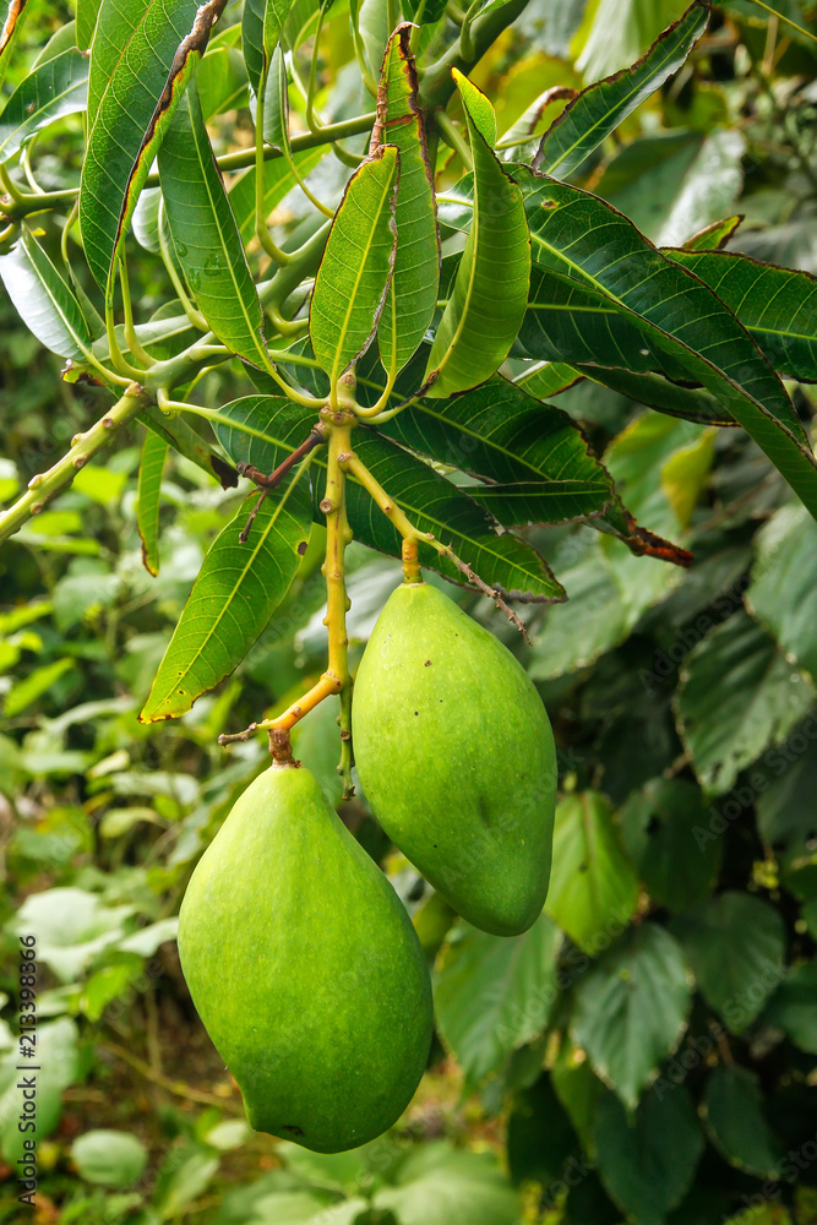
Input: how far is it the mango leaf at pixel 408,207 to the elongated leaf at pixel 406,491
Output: Close to 4.6 inches.
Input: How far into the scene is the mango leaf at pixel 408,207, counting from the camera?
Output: 17.4 inches, roughly.
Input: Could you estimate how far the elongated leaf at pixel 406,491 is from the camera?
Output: 20.6 inches, roughly.
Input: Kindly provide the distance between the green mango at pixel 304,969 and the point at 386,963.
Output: Best guess: 1.1 inches.
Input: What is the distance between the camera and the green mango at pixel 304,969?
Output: About 16.6 inches.
